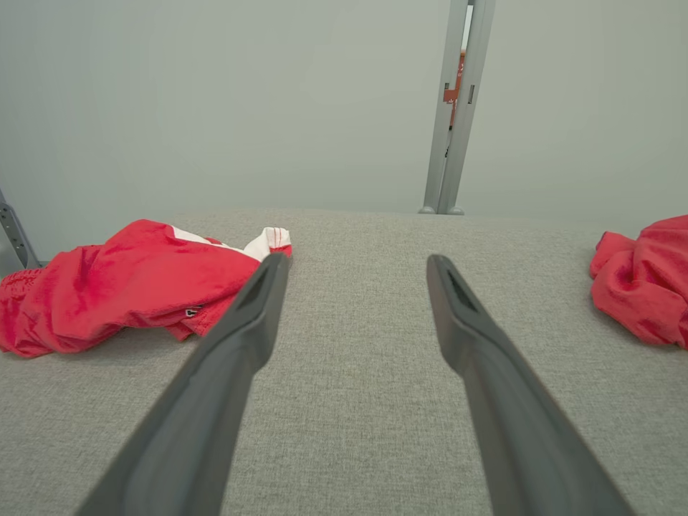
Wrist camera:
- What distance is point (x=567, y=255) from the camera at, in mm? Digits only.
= 371
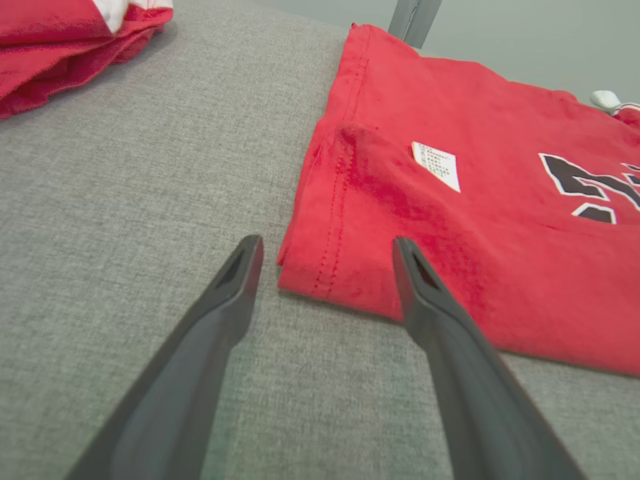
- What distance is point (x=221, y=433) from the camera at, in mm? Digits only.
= 91
